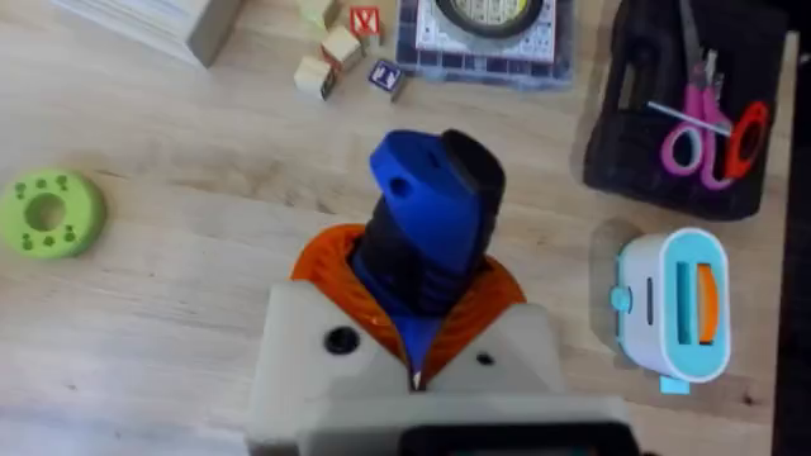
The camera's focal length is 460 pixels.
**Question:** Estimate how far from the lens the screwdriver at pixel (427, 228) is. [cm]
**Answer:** Looks like 15.6 centimeters.

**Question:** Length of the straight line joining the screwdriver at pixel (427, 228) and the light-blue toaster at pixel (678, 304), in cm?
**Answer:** Estimated: 34.7 centimeters.

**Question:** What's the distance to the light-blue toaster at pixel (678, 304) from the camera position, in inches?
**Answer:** Roughly 16.0 inches.

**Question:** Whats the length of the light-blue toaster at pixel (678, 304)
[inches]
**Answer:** It measures roughly 5.8 inches.

